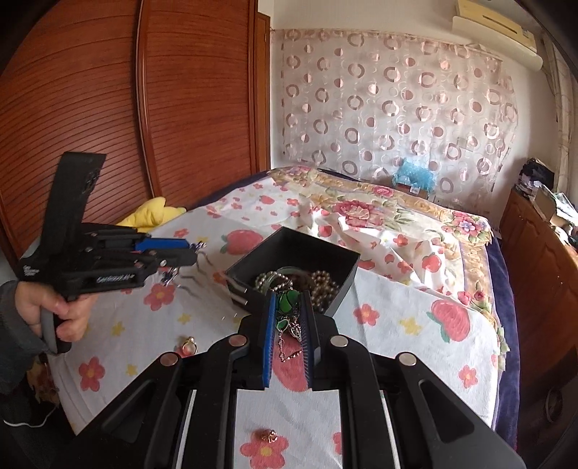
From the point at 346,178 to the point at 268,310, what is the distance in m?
1.44

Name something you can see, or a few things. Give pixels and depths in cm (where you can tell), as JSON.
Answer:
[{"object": "green-stoned chain necklace", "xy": [287, 318]}, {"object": "strawberry-print tabletop", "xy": [397, 324], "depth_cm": 25.8}]

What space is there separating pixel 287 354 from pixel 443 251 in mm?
743

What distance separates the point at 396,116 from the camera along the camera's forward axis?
5.024ft

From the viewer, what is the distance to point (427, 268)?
2.008ft

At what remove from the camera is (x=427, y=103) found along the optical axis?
51.60 inches

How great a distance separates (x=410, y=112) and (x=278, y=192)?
1.41 m

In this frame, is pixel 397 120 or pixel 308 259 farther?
pixel 397 120

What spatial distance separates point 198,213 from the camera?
1.652 ft

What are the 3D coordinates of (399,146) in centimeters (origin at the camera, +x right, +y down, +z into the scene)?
(99.2, -86.7, 167.1)

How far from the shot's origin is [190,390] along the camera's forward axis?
0.06 metres

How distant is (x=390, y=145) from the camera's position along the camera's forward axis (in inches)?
67.23

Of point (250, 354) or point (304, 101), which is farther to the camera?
point (304, 101)

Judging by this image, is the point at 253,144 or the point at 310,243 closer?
the point at 310,243

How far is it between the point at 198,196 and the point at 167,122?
42.9 centimetres

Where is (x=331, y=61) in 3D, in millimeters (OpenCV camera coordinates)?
(398, -1657, 1497)

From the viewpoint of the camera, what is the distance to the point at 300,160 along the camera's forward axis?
2.25 meters

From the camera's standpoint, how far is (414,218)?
40.77 inches
